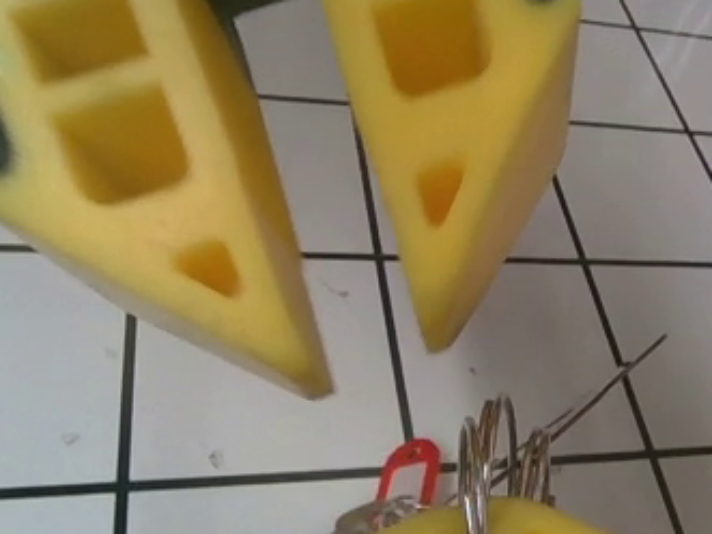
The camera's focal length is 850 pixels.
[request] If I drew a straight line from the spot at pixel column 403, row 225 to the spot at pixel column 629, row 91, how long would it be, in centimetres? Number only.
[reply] 44.8
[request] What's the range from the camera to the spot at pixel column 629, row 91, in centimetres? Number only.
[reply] 49.1
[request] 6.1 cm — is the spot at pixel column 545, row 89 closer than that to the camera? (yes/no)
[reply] No.
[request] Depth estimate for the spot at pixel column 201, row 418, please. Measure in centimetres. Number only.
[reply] 31.1
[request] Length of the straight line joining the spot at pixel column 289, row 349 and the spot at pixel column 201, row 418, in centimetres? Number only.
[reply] 23.5
